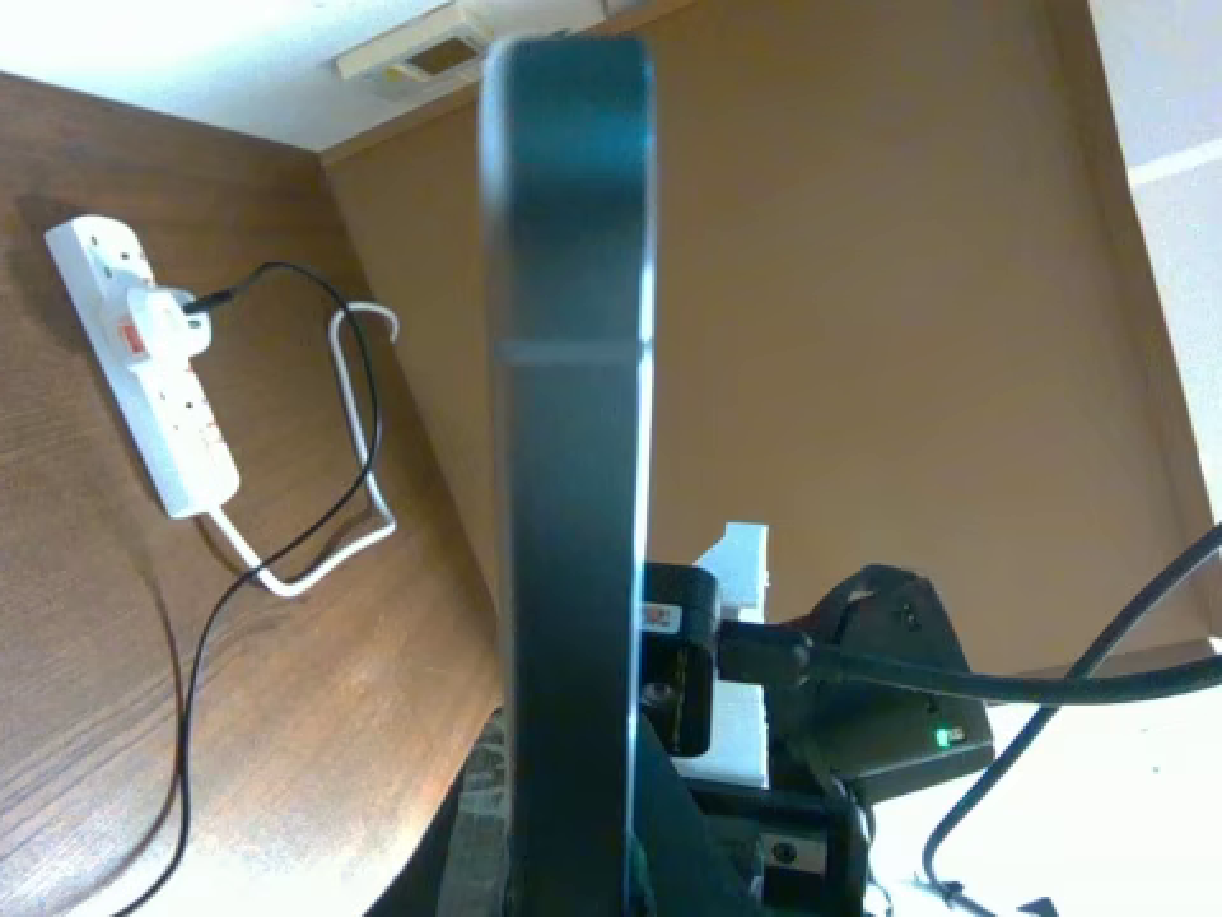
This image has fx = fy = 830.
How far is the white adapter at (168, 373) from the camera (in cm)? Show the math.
Actual span ≈ 20.4 cm
Endpoints: (98, 216), (225, 500)
Span in the image = √((225 − 98)² + (500 − 216)²) = 311 px
Distance from the camera = focal length × actual span / span in the image = 830 × 20.4 / 311 = 54.4 cm
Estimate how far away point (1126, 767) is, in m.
2.24
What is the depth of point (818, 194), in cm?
85.1
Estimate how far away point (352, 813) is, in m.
0.65
